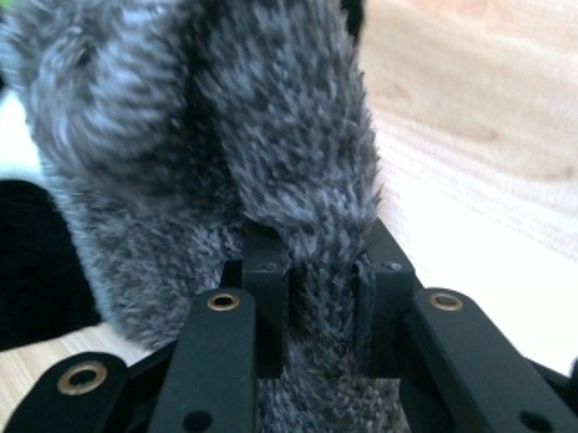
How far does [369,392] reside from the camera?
0.094 meters

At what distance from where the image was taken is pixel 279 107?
0.079 m

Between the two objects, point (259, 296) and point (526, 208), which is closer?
point (259, 296)

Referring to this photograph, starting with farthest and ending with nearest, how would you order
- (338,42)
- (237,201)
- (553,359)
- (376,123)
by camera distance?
(376,123)
(553,359)
(237,201)
(338,42)

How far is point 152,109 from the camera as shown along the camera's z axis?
0.257 feet

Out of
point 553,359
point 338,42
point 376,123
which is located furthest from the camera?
point 376,123

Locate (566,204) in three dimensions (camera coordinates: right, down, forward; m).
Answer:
(0.112, -0.005, 0.160)

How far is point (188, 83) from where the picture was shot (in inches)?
3.18

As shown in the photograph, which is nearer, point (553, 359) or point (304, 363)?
point (304, 363)

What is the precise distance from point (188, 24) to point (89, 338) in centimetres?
17.9

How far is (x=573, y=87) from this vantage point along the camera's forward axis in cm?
17.4

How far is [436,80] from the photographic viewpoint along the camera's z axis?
19.2 cm

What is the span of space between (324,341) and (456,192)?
11.5 cm

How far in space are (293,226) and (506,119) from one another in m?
0.140

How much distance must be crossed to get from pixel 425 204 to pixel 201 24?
0.130 metres

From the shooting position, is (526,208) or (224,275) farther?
(526,208)

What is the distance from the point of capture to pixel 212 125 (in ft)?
0.286

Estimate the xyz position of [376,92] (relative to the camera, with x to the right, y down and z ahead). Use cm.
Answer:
(4.4, -6.2, 19.9)

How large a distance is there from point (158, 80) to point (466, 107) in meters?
0.155

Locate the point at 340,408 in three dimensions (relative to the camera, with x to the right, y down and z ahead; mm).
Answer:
(12, 46, 93)

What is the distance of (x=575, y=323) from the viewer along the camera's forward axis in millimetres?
146

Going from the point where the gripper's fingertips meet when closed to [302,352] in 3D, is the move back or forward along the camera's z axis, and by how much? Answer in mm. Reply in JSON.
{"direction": "back", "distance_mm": 23}

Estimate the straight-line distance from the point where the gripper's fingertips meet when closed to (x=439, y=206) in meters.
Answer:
0.086

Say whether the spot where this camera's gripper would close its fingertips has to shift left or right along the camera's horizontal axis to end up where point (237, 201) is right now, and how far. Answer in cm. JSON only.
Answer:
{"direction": "left", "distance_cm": 1.9}

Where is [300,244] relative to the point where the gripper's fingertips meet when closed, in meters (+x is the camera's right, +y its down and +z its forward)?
(-0.003, -0.002, -0.027)

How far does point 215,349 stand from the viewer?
0.060 metres

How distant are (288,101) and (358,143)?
0.017m
